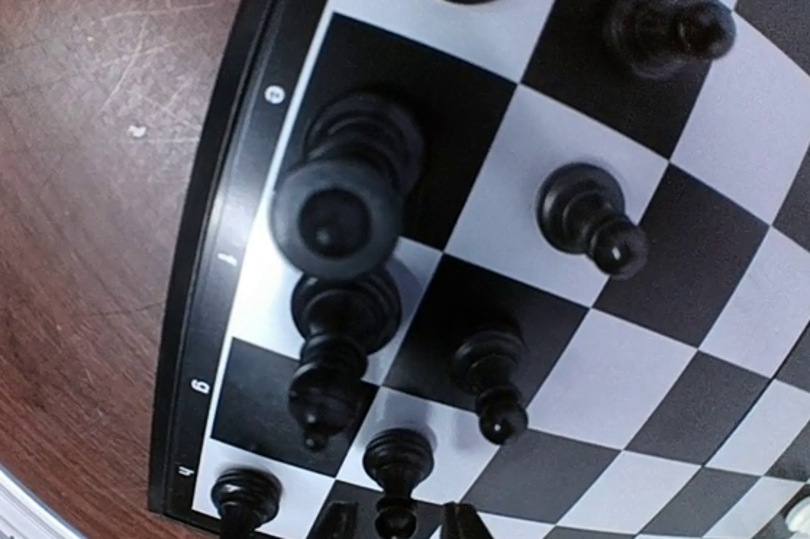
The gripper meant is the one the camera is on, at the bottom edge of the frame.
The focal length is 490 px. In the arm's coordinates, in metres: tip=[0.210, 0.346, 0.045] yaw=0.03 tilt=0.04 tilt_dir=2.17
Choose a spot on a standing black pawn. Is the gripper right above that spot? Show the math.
Standing black pawn: pixel (397, 478)
Where the gripper would land: (400, 527)
Gap right in the image ≈ -0.001 m
Gap up in the image ≈ 0.007 m
Image right, in the arm's axes = (cos(yaw), sin(yaw)) = (cos(0.03), sin(0.03)) = (1.000, 0.030)
Image up, in the arm's axes = (-sin(yaw), cos(yaw)) = (-0.030, 1.000)
Move = gap right × image right + gap up × image up = -0.001 × (1.000, 0.030) + 0.007 × (-0.030, 1.000) = (-0.001, 0.007) m
Goal = tip + move = (0.210, 0.346) + (-0.001, 0.007) = (0.209, 0.353) m
Distance to move = √((-0.001)² + 0.007²) = 0.007 m
Lined up (within 0.02 m)? 0.007 < 0.02, so yes
